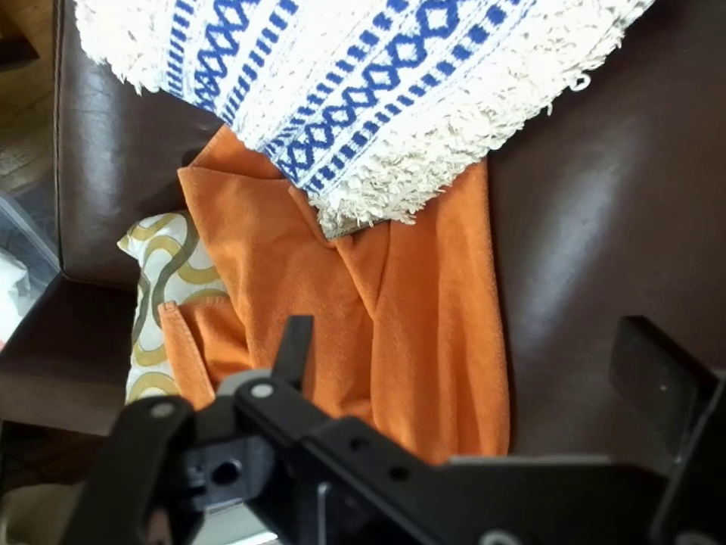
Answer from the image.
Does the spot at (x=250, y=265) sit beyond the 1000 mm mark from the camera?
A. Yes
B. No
B
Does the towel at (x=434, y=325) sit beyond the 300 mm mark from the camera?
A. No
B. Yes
B
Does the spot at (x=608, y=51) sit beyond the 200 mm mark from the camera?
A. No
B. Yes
B
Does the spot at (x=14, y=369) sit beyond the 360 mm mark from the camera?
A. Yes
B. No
A
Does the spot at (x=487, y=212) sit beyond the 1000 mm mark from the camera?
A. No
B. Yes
A
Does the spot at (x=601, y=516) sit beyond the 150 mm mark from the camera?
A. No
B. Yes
A
